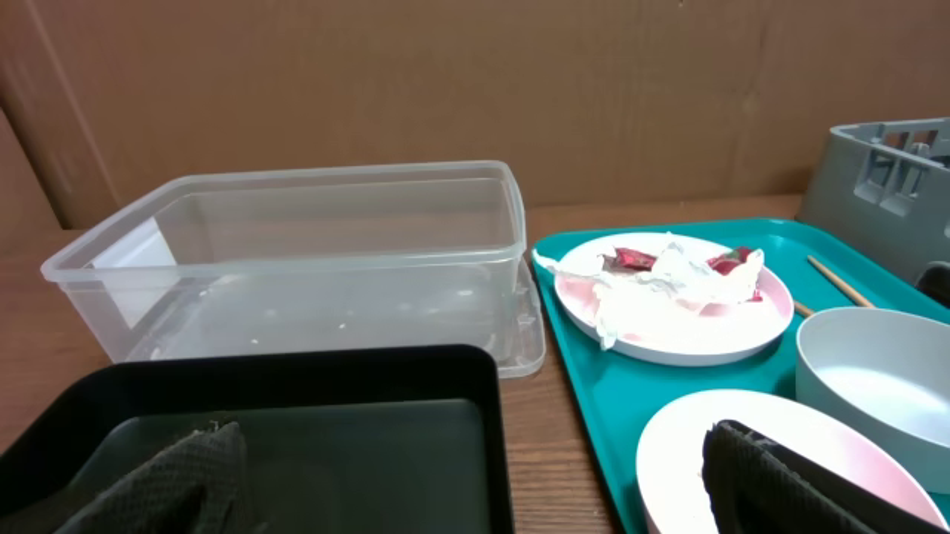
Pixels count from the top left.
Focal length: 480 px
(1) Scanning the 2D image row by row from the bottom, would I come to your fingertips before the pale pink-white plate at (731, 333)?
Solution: yes
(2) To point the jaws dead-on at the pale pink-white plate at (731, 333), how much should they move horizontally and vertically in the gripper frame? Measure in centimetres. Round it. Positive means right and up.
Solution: [20, -13]
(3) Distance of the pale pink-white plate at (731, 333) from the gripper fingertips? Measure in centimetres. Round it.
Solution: 34
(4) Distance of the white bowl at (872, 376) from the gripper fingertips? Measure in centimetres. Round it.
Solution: 34
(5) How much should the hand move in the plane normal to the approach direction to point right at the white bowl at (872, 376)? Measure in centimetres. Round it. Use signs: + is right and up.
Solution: [26, -13]
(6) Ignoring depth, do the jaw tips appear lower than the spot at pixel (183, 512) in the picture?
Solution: no
